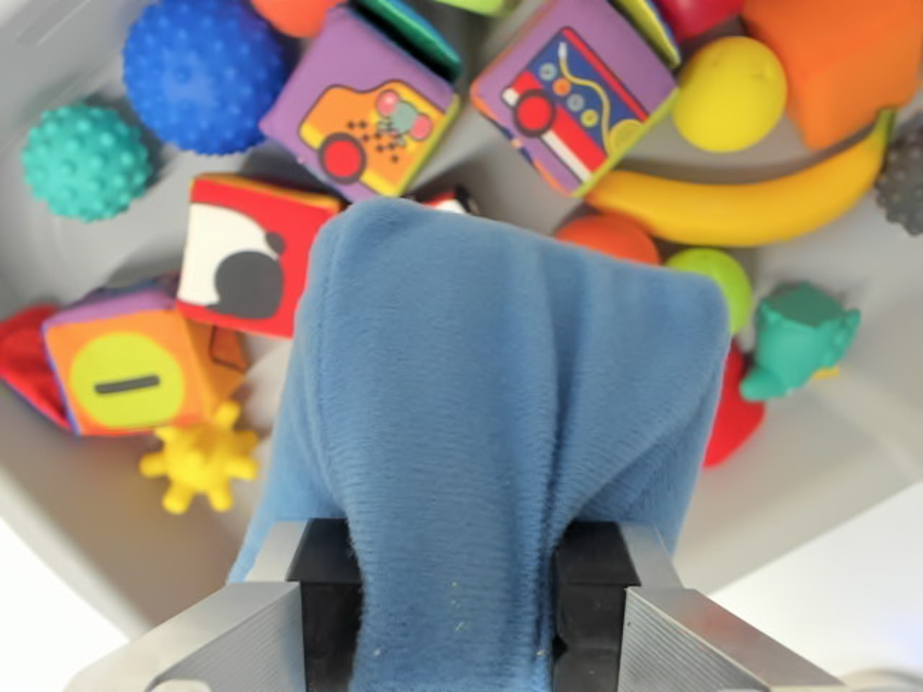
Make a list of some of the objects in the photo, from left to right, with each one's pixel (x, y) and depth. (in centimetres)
teal spiky ball: [87, 163], 41.7 cm
soft toy block: [127, 361], 43.1 cm
blue spiky ball: [202, 75], 38.1 cm
yellow gear-shaped toy: [204, 459], 46.9 cm
soft toy block: [248, 244], 39.8 cm
soft toy block: [362, 113], 37.5 cm
soft toy block: [577, 87], 37.5 cm
orange ball: [619, 237], 42.2 cm
green ball: [720, 267], 43.6 cm
yellow ball: [733, 92], 39.7 cm
yellow toy banana: [786, 208], 43.0 cm
teal rubber toy: [802, 330], 43.5 cm
orange block: [844, 62], 39.3 cm

